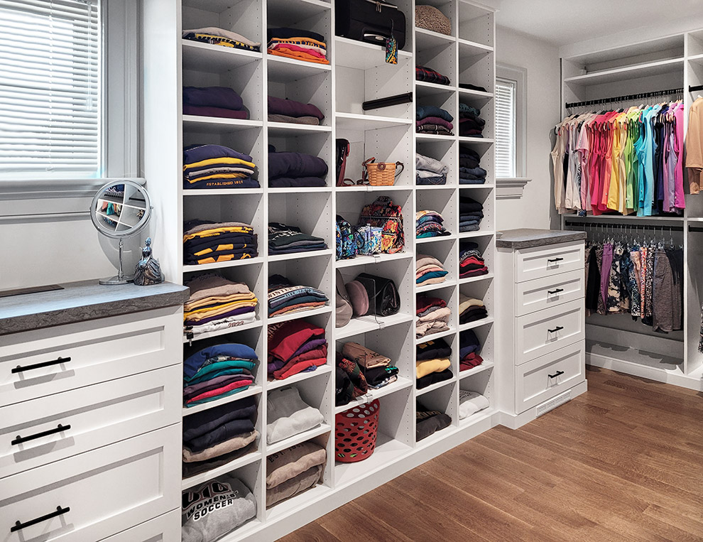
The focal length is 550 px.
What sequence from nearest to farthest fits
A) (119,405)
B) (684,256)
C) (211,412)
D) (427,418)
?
(119,405) < (211,412) < (427,418) < (684,256)

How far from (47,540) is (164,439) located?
42 centimetres

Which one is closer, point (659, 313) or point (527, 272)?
point (527, 272)

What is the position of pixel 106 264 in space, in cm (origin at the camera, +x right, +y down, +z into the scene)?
(-96, -3, 216)

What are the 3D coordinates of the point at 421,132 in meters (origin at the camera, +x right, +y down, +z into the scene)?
(0.37, -0.73, 2.90)

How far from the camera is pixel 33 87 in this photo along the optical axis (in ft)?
6.56

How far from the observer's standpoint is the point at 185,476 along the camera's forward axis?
201cm

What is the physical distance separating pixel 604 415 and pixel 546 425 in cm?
44

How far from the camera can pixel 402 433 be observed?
291cm

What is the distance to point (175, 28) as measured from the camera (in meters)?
1.91

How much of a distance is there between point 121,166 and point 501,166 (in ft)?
9.35

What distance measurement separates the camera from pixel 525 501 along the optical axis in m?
2.50

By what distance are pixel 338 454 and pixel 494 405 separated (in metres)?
1.14

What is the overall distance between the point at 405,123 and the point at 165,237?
1.33m

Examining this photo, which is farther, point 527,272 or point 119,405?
point 527,272

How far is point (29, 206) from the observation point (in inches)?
77.4

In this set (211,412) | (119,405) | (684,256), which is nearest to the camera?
(119,405)

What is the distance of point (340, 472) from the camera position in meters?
2.62

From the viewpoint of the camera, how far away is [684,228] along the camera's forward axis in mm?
3789

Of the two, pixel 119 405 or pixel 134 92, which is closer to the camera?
pixel 119 405

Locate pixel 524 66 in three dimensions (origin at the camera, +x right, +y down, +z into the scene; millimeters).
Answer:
(1278, -1512, 4086)

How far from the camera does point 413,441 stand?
2844 millimetres

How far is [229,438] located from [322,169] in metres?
1.16
